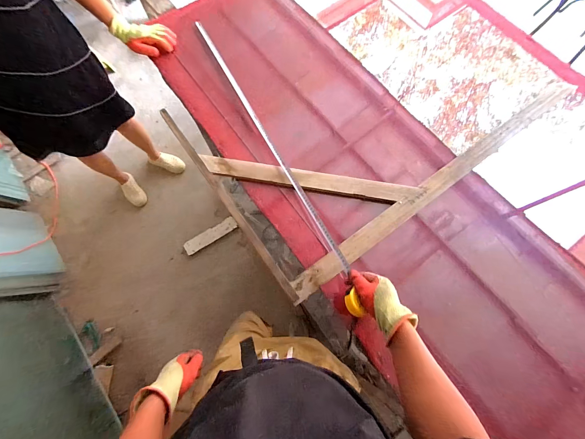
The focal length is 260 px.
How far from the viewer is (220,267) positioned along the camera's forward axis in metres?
1.549

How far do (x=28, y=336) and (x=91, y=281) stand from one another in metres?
0.577

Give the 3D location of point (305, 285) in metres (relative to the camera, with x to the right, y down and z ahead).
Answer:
(0.034, 0.181, 0.719)

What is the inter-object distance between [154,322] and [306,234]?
3.991 feet

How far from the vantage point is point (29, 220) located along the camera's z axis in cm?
161.0

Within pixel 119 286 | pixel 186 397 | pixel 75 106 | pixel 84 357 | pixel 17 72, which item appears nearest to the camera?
pixel 186 397

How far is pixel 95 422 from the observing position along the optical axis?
1.272 metres

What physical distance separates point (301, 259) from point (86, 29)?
2594mm

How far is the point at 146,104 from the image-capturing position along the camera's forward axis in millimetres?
1838

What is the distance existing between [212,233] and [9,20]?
1.143m

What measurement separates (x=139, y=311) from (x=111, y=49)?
6.577ft

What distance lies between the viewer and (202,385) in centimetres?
67.5

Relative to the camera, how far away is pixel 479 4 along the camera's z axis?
1.177m

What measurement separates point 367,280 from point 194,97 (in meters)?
0.857

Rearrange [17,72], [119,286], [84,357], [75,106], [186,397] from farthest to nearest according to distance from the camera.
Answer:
[119,286], [84,357], [75,106], [17,72], [186,397]

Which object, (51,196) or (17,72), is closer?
(17,72)

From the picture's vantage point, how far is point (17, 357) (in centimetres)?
161.9

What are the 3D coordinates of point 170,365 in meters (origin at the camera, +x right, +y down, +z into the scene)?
(-0.297, 0.356, 0.636)

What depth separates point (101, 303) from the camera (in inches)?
61.45

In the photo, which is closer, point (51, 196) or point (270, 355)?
point (270, 355)

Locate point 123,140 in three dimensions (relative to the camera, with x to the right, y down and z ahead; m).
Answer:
(-1.129, -0.524, 1.757)

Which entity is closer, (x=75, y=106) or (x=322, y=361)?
(x=322, y=361)

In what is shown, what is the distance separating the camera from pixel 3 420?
155.0 cm
